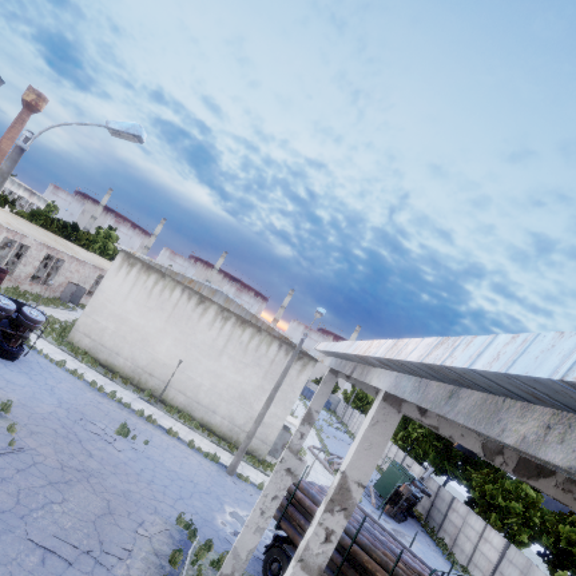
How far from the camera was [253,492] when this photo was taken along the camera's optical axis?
2313cm

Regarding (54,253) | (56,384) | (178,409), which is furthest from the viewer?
(54,253)

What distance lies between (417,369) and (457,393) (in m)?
0.51

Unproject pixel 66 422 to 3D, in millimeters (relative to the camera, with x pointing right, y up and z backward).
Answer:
(-9775, -5945, -18148)

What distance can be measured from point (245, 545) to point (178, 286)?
66.7 ft

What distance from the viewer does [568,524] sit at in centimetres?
3085

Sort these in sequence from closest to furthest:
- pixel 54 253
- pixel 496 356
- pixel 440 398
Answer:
pixel 496 356 < pixel 440 398 < pixel 54 253

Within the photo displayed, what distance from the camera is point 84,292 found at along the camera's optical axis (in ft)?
155

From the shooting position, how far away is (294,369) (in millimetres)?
29911

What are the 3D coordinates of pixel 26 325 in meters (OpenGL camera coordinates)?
(-13.34, -1.93, -20.78)

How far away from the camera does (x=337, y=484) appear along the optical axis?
21.4ft

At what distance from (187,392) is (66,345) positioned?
9.15 meters

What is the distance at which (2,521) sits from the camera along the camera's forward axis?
1070 centimetres

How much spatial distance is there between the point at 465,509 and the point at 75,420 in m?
31.7

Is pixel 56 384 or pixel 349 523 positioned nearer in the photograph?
pixel 349 523

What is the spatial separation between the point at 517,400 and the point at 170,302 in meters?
29.1

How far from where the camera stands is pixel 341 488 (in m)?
6.53

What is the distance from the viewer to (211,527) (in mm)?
16893

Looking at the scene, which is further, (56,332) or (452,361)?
(56,332)

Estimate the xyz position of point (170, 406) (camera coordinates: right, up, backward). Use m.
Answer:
(-7.93, -7.97, -28.11)

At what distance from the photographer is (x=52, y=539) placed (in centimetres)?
1114

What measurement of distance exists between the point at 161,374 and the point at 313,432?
31.6 m

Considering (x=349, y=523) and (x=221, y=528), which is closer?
(x=349, y=523)
